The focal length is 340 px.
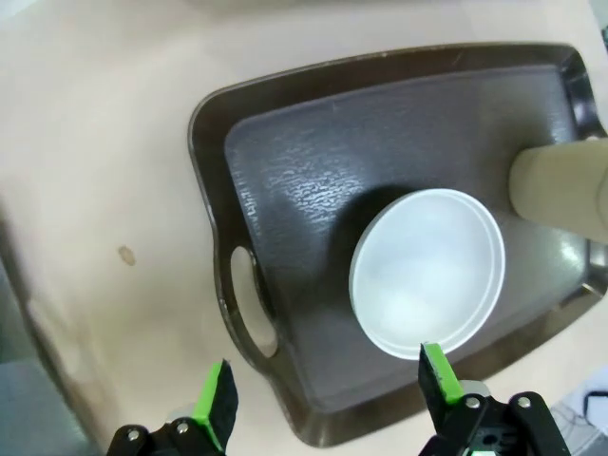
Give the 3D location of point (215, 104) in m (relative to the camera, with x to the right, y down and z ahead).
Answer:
(-0.056, -0.087, 0.215)

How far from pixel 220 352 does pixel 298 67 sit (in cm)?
21.7

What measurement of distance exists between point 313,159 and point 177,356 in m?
0.180

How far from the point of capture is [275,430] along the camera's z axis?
278mm

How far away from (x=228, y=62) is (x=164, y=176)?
0.090 m

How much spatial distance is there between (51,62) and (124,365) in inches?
9.20

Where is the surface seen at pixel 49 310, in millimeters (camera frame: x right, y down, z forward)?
(-186, 56, 207)

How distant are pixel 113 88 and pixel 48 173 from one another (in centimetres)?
7.4

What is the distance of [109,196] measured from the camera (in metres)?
0.209

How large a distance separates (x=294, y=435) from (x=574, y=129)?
0.439 m

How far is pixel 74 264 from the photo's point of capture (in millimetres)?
209

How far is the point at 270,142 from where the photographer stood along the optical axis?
0.231 m

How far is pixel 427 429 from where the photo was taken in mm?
344

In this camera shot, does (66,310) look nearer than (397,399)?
Yes

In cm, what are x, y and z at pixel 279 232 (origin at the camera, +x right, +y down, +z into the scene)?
(-1.3, -0.2, 24.3)

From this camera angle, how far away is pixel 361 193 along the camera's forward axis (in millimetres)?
251

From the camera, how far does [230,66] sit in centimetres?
21.5

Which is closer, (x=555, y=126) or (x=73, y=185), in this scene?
(x=73, y=185)

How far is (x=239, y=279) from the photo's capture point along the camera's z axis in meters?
0.242

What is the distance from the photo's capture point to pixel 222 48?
0.212m
